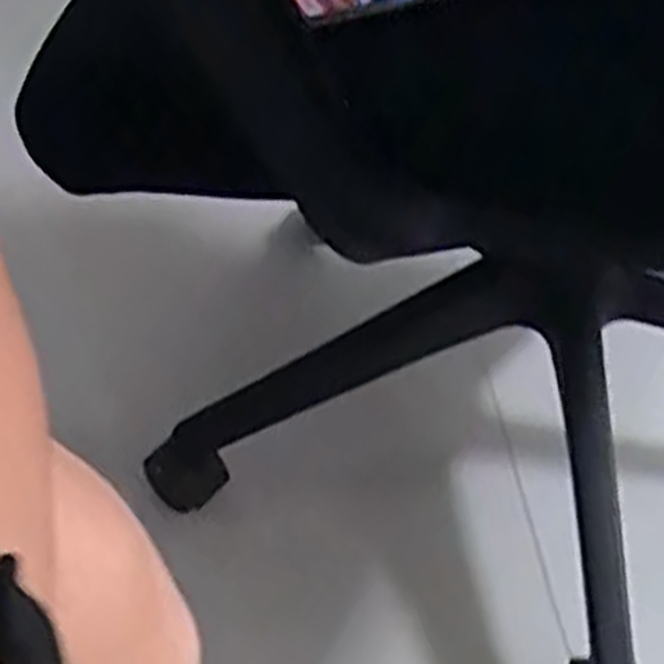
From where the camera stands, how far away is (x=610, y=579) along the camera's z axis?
0.611 m

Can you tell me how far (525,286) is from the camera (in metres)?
0.741

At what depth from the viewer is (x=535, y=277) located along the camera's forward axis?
73.1 centimetres

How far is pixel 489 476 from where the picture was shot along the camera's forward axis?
81.1 centimetres

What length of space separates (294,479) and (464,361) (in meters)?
0.158

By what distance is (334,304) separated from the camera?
948 mm

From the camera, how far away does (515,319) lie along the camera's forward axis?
0.755 m

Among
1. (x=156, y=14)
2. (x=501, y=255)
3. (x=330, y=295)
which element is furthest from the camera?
(x=330, y=295)

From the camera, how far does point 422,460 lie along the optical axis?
792 mm

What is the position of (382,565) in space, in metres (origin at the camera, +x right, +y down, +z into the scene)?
(0.037, 0.172, 0.775)

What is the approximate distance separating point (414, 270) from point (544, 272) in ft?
0.631

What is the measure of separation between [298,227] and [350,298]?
85 mm

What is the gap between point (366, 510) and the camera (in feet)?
2.590

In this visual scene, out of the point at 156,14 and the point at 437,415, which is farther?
the point at 437,415

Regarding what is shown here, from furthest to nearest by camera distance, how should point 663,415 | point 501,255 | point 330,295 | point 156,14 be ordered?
point 330,295 → point 663,415 → point 501,255 → point 156,14

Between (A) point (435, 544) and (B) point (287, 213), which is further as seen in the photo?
(B) point (287, 213)

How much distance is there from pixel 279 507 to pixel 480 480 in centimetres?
15.6

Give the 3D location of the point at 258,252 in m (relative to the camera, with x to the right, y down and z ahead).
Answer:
(-0.068, -0.073, 0.979)

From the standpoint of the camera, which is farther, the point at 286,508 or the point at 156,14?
the point at 286,508

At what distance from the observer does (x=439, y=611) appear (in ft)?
2.448

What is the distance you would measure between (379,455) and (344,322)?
0.583ft

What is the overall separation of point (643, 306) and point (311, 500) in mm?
283

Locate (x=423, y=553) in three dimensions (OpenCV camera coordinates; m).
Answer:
(0.067, 0.161, 0.771)
